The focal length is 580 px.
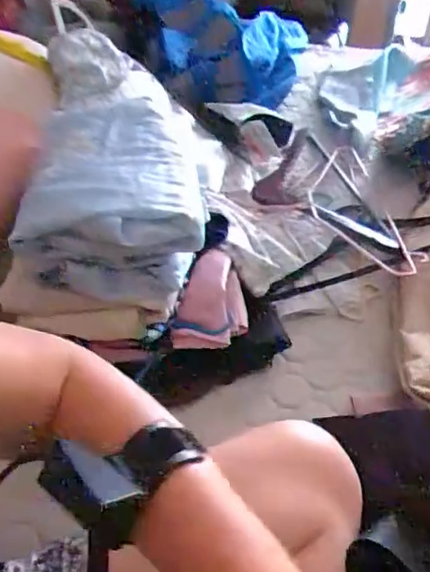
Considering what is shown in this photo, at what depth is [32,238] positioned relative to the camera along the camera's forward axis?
2.089 feet

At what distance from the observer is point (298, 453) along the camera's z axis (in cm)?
52.9

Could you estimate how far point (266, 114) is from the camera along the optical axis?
1.074 m

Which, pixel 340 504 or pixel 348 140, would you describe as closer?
pixel 340 504

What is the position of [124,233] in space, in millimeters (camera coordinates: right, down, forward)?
(-93, -54, 598)

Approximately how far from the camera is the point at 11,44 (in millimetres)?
858

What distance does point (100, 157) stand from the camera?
2.245ft

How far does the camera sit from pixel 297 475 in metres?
0.517

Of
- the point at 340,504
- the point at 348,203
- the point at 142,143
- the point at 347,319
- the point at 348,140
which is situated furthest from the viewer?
the point at 348,140

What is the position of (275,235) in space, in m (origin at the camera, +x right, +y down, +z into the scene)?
(0.096, -0.079, 0.919)

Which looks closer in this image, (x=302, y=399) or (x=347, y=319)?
(x=302, y=399)

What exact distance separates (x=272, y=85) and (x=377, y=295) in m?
0.552

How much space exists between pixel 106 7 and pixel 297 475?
3.360ft

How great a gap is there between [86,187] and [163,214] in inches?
3.69

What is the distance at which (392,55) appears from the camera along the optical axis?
125.5 cm

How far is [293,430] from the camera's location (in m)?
0.550

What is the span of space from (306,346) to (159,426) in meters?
0.433

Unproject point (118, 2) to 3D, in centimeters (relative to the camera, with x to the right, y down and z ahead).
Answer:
(-18.4, -53.8, 111.6)

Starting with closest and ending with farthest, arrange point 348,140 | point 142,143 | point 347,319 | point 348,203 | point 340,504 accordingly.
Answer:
point 340,504
point 142,143
point 347,319
point 348,203
point 348,140

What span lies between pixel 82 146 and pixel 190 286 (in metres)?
0.213

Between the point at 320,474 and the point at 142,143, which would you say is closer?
the point at 320,474

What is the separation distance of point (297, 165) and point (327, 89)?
33.9 cm

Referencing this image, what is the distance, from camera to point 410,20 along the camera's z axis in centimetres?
226.8
